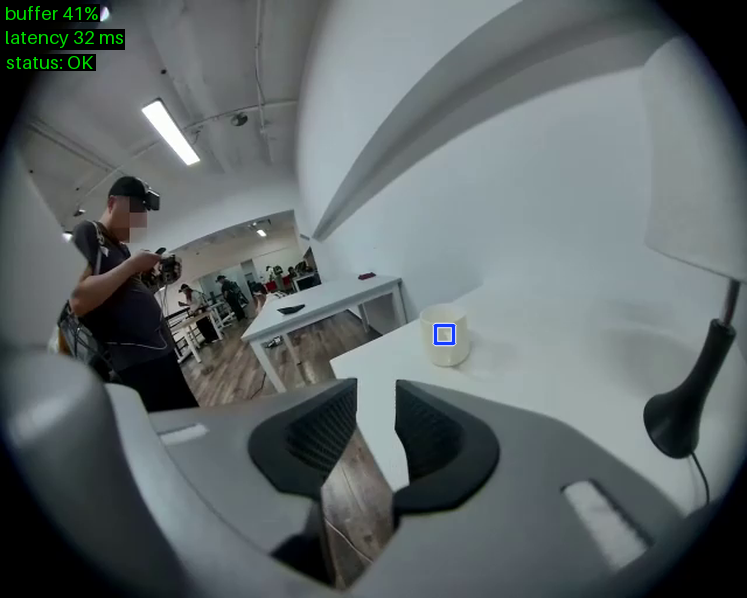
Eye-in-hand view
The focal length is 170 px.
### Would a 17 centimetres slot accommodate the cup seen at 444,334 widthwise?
yes

